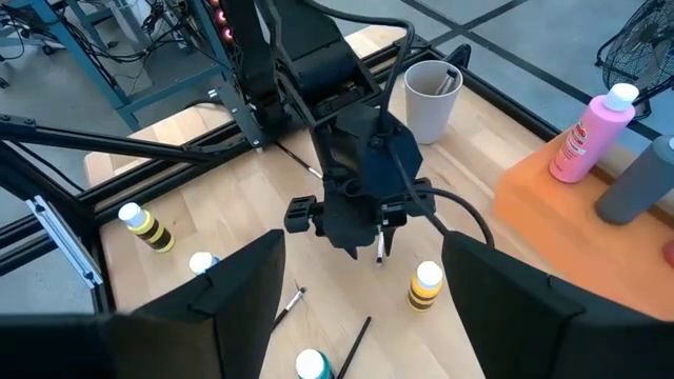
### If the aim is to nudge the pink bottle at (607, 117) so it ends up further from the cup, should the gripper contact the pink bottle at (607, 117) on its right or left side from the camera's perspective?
left

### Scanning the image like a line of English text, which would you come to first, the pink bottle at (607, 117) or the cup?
the cup

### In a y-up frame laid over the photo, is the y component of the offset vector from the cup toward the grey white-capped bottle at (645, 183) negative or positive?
negative

